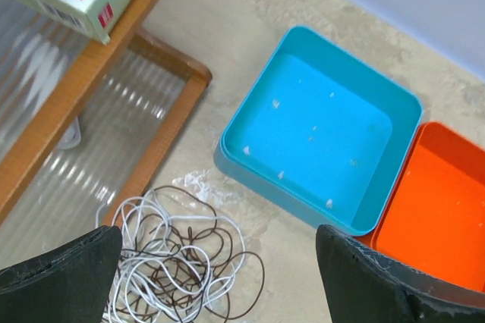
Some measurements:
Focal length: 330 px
Does the orange bin at column 462, row 227 appear somewhere other than right of the photo's centre?
1) no 2) yes
1
Moving the orange bin at column 462, row 227 away from the photo's centre by pushing: which side is the pusher on, right or left?
1) left 2) right
1
